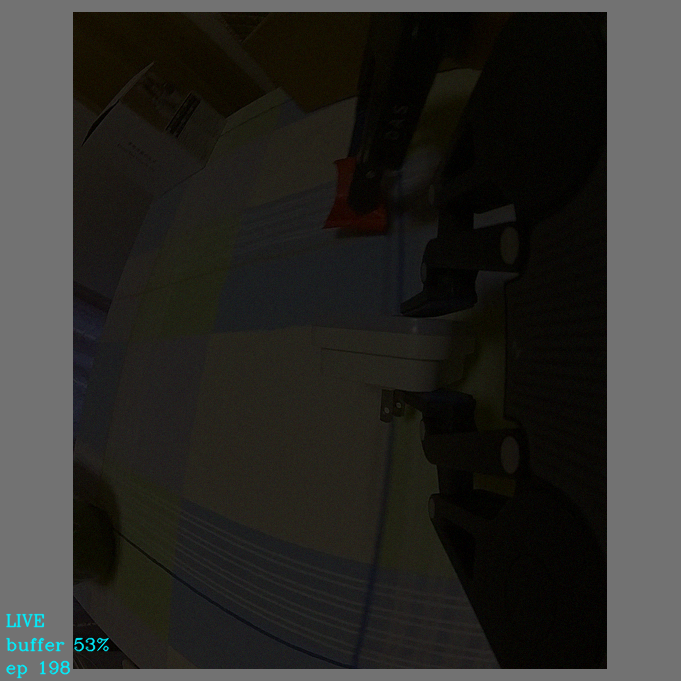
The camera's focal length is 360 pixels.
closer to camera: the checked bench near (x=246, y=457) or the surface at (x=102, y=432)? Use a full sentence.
Out of the checked bench near (x=246, y=457) and the surface at (x=102, y=432), closest to the camera is the checked bench near (x=246, y=457).
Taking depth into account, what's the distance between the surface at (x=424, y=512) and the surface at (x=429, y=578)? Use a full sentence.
The Euclidean distance from the surface at (x=424, y=512) to the surface at (x=429, y=578) measures 0.037 meters.
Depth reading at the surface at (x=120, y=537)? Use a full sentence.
Along the camera's viewing axis, the surface at (x=120, y=537) is 0.278 meters out.
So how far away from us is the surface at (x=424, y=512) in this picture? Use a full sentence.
The depth of the surface at (x=424, y=512) is 0.168 meters.
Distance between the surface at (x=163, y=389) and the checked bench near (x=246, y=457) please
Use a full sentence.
The segment joining the surface at (x=163, y=389) and the checked bench near (x=246, y=457) has a length of 0.137 meters.
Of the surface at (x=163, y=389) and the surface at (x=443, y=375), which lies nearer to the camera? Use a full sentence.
Of the two, the surface at (x=163, y=389) and the surface at (x=443, y=375), the one nearest the camera is the surface at (x=443, y=375).
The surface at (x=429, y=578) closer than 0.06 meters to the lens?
no
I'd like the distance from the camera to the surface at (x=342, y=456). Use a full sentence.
Relative to the camera, the surface at (x=342, y=456) sits at a depth of 0.204 meters.
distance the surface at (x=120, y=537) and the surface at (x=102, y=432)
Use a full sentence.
A string stretched from the surface at (x=120, y=537) to the surface at (x=102, y=432) would measure 0.138 meters.
